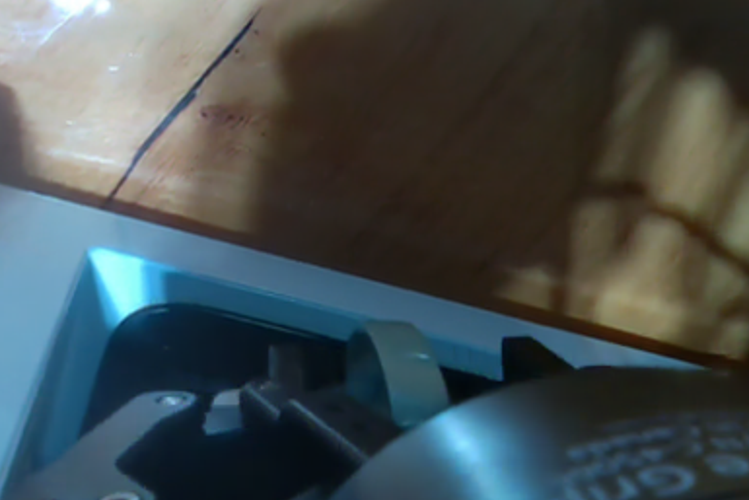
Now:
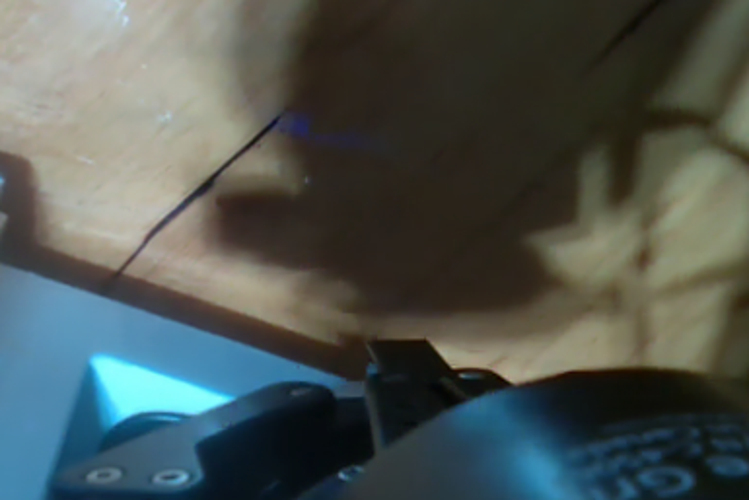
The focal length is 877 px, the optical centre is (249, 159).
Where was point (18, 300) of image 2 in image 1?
[11, 206]
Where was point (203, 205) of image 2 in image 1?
[187, 118]
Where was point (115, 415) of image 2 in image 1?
[118, 313]
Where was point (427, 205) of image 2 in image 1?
[407, 95]
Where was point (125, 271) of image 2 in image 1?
[116, 195]
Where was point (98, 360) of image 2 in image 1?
[97, 253]
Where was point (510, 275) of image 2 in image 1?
[497, 161]
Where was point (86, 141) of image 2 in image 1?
[66, 60]
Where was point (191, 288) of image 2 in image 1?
[184, 206]
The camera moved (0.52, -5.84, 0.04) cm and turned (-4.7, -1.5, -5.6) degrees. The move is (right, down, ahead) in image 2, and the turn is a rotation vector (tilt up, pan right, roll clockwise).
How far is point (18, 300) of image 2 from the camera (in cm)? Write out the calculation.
Same point in image 1: (11, 206)
Lens distortion: small
With the camera's turn undone = (11, 206) rotated by (4.7, 1.5, 5.6) degrees = (36, 112)
Parallax in y = 112 - 300 = -188 px
Pixels from centre = 112 - 159 = -47 px
Depth = (focal length * move down - pixels from centre * move ahead) / parallax = (877 * (-5.84) - (-47) * 0.04) / (-188) = (-5121.68 - (-1.88)) / (-188) = -5119.8 / (-188) = 27.2 cm
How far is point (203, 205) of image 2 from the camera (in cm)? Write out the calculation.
Same point in image 1: (187, 118)
Lens distortion: small
With the camera's turn undone = (187, 118) rotated by (4.7, 1.5, 5.6) degrees = (217, 41)
Parallax in y = 41 - 205 = -164 px
Pixels from centre = 41 - 159 = -118 px
Depth = (focal length * move down - pixels from centre * move ahead) / parallax = (877 * (-5.84) - (-118) * 0.04) / (-164) = (-5121.68 - (-4.72)) / (-164) = -5116.96 / (-164) = 31.2 cm
